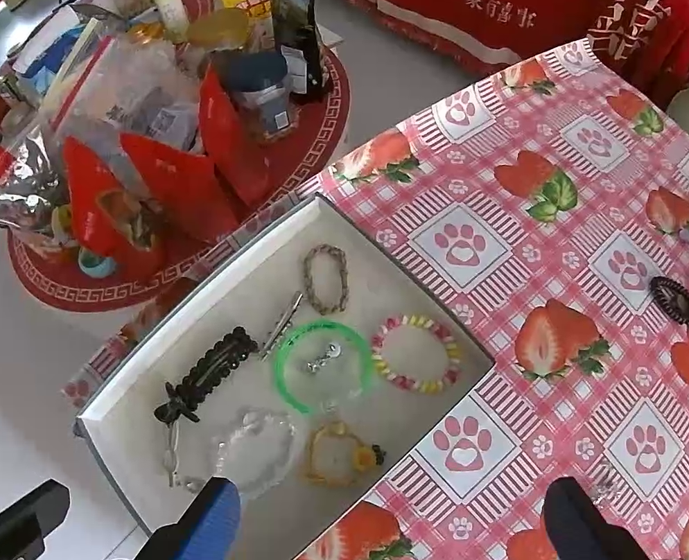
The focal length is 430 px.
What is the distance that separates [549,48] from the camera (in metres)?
0.909

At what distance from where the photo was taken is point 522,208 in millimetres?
397

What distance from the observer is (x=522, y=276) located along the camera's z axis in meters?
0.367

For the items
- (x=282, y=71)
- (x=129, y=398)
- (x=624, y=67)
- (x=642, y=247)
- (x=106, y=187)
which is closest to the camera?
(x=129, y=398)

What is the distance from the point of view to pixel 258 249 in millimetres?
370

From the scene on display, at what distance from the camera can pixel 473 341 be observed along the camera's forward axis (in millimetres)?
314

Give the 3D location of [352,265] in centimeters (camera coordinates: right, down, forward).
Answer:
(0.7, -1.3, 37.4)

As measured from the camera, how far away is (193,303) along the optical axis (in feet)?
1.147

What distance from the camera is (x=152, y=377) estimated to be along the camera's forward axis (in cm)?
34.8

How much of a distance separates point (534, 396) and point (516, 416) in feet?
0.080

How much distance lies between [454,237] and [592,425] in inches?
8.29

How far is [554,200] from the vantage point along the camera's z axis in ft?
1.314

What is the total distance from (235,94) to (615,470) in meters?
0.692

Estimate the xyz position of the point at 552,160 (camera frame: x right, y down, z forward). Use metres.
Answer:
(0.225, -0.144, 0.425)

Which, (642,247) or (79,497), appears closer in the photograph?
(642,247)

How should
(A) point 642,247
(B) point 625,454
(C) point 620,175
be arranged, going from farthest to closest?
1. (C) point 620,175
2. (A) point 642,247
3. (B) point 625,454

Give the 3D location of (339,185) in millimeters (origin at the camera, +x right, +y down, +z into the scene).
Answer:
(-6, -93, 410)

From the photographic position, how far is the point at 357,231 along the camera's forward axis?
14.18 inches

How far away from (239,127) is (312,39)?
19.1 centimetres

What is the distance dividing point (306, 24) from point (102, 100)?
1.206 ft

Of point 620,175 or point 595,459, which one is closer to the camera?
point 595,459

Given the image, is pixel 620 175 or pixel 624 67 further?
pixel 624 67

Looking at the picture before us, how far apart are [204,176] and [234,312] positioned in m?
0.209
